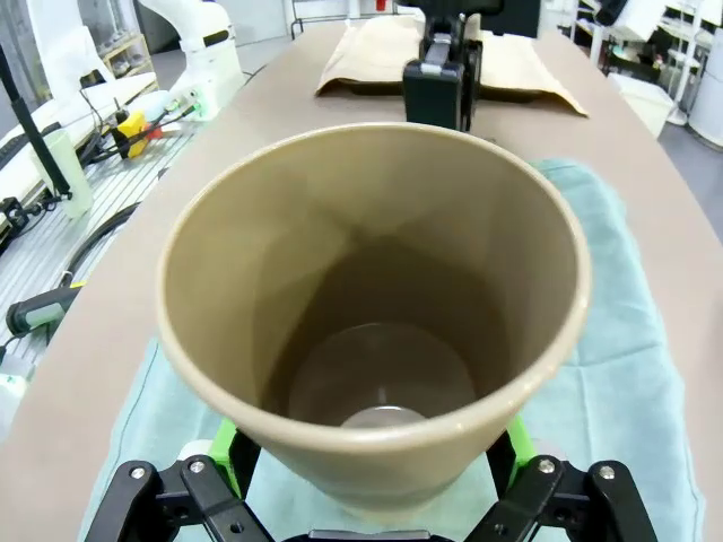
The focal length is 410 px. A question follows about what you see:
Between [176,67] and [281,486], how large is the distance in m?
4.40

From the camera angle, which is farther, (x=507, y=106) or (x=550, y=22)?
(x=550, y=22)

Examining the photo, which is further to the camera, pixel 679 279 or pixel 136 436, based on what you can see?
pixel 679 279

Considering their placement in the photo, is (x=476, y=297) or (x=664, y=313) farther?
(x=664, y=313)

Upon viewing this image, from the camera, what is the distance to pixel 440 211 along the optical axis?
114 millimetres

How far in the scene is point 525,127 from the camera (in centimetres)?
42.9

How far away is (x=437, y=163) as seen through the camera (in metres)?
0.10

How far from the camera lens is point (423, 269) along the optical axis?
13.2 cm

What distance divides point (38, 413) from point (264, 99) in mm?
474

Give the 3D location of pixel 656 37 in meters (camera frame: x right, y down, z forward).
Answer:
(1.835, -1.538, 1.779)

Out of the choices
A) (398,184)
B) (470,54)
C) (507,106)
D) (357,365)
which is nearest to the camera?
(398,184)

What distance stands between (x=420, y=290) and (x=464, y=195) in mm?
43

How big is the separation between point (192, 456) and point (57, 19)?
112.5cm

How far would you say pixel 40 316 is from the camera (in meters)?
0.43

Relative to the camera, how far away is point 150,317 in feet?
0.91

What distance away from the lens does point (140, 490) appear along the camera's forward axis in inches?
3.03

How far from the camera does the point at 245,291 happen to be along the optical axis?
0.11 metres

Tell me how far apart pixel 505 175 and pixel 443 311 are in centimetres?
6.0

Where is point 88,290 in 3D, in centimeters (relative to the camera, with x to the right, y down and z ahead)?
(-24.4, 0.8, 30.4)

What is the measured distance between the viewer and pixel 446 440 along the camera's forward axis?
0.05 m

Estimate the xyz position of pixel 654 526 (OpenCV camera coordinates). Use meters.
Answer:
(0.143, 0.122, 0.140)

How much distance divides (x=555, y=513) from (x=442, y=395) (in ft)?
0.23

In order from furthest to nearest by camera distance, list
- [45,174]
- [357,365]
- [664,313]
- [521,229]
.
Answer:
[45,174] → [664,313] → [357,365] → [521,229]
